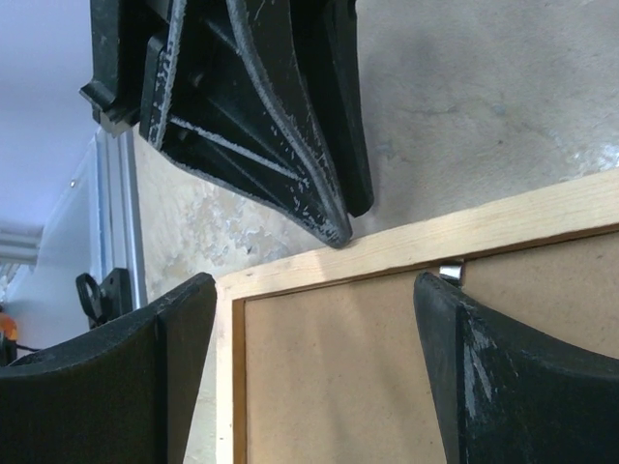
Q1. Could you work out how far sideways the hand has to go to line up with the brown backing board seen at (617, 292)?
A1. right: 83 mm

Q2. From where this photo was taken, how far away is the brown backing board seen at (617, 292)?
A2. 114 mm

